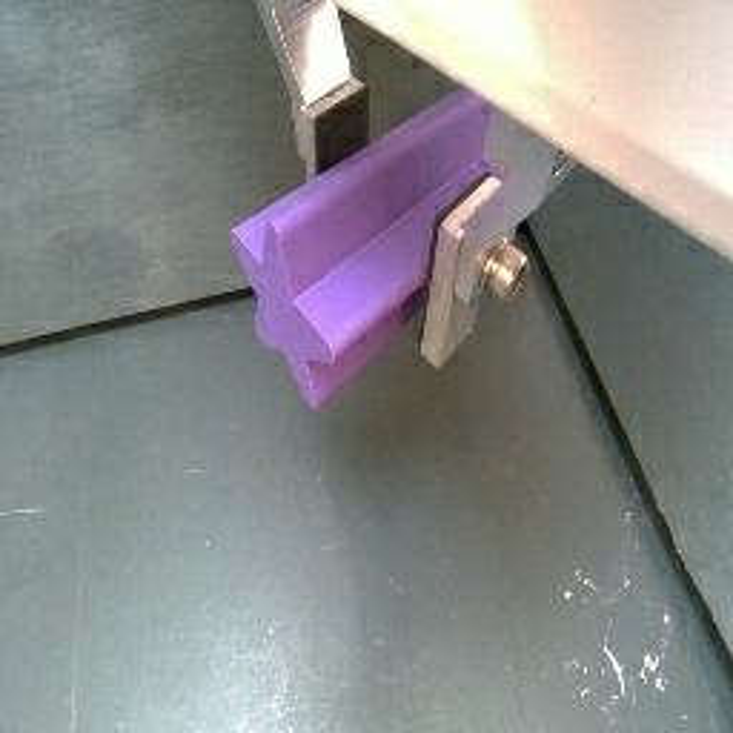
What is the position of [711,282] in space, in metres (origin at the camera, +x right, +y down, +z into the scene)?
(0.158, -0.029, 0.198)

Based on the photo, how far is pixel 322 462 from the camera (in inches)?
8.35

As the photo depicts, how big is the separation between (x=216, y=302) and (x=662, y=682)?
0.245m

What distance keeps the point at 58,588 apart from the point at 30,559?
0.018 meters

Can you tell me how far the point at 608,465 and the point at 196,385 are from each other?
0.673 ft

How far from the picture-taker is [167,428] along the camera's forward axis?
0.218 metres

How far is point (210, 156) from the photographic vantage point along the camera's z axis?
226mm

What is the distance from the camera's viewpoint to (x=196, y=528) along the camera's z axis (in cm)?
19.8

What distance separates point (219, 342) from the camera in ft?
0.784

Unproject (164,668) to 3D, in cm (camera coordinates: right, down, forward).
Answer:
(-7.6, 8.9, 17.5)

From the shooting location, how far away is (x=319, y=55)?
0.135 m

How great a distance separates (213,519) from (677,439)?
20.7cm

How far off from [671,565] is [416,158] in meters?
0.175

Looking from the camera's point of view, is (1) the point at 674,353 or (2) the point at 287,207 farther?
(1) the point at 674,353

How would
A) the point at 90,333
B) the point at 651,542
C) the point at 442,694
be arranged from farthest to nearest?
the point at 90,333 → the point at 651,542 → the point at 442,694

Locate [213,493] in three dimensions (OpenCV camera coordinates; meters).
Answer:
(-0.066, 0.043, 0.205)

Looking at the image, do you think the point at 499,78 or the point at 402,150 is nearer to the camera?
the point at 499,78

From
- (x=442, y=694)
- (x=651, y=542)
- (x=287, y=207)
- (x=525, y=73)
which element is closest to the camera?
(x=525, y=73)

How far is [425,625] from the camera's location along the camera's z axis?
18.4 centimetres

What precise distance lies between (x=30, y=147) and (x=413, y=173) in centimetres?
19.2

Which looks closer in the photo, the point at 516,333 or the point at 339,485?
the point at 339,485

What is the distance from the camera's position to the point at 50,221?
21.9cm

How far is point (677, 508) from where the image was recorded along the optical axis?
19.1 cm
